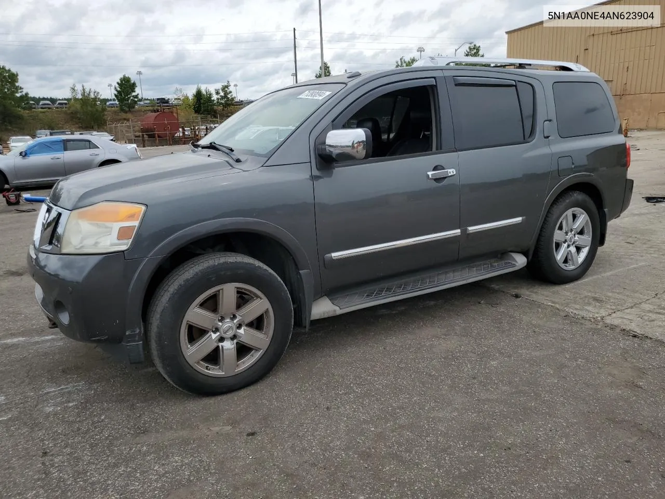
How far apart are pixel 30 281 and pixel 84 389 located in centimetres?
270

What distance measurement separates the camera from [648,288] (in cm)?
437

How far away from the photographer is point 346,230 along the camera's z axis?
3.24 meters

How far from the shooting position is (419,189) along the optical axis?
3.49 metres

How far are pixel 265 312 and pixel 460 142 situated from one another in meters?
1.88

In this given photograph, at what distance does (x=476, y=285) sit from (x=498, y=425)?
2.22 metres

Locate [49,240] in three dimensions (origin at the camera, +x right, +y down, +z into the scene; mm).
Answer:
(-1526, -49, 2807)

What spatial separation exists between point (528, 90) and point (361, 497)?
3.40m

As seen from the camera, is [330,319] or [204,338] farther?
[330,319]

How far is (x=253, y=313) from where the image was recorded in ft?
9.57

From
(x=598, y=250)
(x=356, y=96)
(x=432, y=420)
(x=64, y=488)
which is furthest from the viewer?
(x=598, y=250)

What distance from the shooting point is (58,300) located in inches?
105

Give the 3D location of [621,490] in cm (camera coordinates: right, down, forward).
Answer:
(115, 96, 208)

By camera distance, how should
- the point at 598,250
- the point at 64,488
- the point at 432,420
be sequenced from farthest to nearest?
the point at 598,250 > the point at 432,420 > the point at 64,488

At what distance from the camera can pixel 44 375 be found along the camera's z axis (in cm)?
321

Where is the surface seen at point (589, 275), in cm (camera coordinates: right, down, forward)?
(237, 24, 480)

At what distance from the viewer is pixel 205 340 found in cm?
281

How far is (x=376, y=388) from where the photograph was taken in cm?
292

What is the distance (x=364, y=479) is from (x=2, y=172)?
45.1 feet

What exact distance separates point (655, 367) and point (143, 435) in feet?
9.41

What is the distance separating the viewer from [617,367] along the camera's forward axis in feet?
10.1

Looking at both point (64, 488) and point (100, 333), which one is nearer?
point (64, 488)

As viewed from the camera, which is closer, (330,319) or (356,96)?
(356,96)
